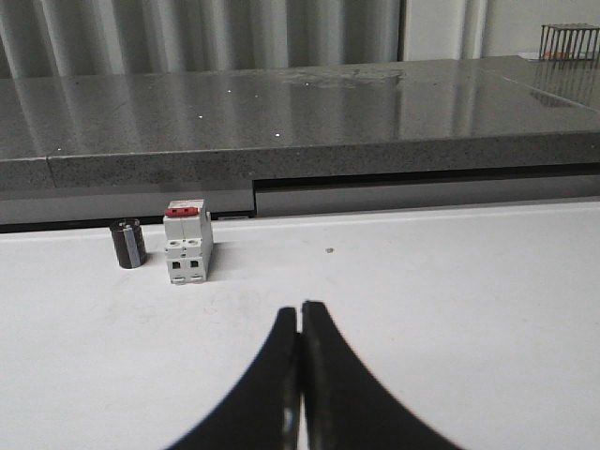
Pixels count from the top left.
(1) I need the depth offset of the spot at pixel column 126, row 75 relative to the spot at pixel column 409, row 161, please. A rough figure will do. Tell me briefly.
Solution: Something like 19 inches.
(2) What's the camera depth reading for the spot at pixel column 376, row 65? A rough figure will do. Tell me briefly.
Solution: About 42 inches from the camera.
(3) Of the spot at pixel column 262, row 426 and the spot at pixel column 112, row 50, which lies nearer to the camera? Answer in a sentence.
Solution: The spot at pixel column 262, row 426 is the nearer one.
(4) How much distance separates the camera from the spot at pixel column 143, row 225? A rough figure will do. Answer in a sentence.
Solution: It's about 23 inches away.
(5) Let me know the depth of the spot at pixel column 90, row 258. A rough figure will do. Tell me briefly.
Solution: About 20 inches.
